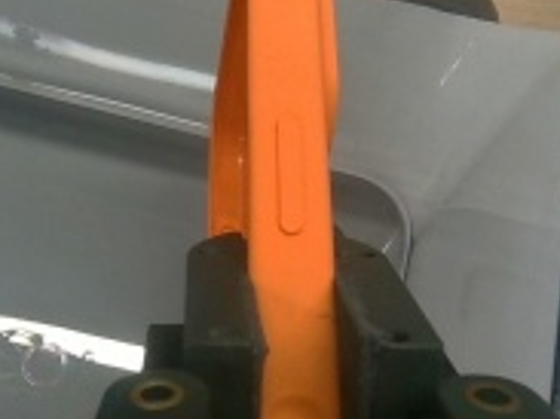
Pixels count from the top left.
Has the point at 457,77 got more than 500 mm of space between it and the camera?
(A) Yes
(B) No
(B)
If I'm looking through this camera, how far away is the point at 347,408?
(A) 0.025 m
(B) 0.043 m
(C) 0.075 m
(C)
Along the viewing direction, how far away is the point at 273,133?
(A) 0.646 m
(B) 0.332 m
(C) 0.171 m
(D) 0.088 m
(D)
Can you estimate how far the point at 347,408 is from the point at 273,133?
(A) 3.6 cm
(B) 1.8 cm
(A)
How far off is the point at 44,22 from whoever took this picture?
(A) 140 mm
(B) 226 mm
(B)
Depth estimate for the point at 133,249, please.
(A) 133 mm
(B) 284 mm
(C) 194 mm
(C)
